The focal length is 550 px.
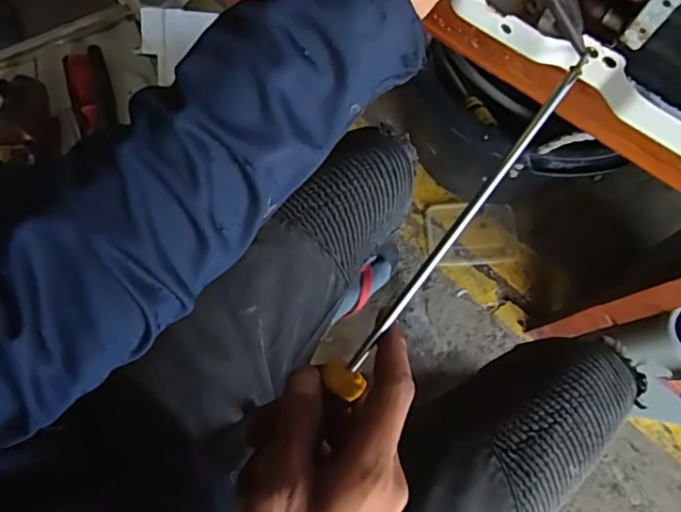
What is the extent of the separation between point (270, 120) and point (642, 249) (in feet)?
2.986

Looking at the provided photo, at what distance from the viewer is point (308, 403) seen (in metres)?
0.300

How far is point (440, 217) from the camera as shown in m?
1.076

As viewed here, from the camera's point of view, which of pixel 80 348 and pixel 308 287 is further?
pixel 308 287

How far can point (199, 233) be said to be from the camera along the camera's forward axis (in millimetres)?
250

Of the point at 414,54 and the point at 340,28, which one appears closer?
the point at 340,28

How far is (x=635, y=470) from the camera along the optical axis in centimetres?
96.2

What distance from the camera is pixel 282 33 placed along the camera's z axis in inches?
8.36

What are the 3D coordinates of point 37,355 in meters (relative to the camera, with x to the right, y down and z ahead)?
(-0.140, 0.046, 0.253)

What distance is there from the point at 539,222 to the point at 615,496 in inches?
19.68

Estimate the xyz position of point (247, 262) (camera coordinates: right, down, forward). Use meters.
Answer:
(-0.084, 0.006, 0.495)

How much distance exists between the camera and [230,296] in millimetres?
482

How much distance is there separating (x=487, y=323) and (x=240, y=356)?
666 mm

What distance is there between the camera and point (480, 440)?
46.1 centimetres

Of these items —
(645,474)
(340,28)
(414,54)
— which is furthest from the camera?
(645,474)

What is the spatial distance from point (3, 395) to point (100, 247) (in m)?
0.092

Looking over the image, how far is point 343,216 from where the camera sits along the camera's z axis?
0.528m

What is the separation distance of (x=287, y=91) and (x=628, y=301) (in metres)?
0.600

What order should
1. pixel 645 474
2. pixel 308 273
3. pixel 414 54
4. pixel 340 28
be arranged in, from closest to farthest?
1. pixel 340 28
2. pixel 414 54
3. pixel 308 273
4. pixel 645 474

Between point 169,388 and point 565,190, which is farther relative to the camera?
point 565,190

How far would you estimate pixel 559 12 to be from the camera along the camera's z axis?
26.4 cm

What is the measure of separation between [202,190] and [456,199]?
2.972 ft

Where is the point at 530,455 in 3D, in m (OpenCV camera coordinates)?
(0.159, 0.166, 0.458)
